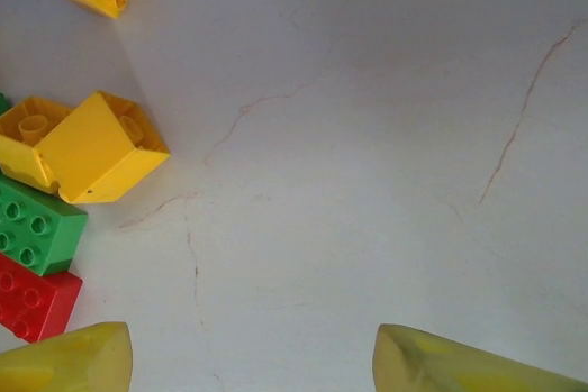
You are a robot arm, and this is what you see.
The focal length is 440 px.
Query: After a horizontal flip of this photo, the gripper would be on which side of the red block seen at x=30, y=304: right or left?
Result: left
Query: If the next step is grabbing the red block seen at x=30, y=304, which way, right or left in the camera image, should the gripper head?
Result: left
Query: If y counts upward from the bottom of the image, does max(y of the red block seen at x=30, y=304, y of the green brick seen at x=33, y=227) equal the y of the red block seen at x=30, y=304?
Result: no
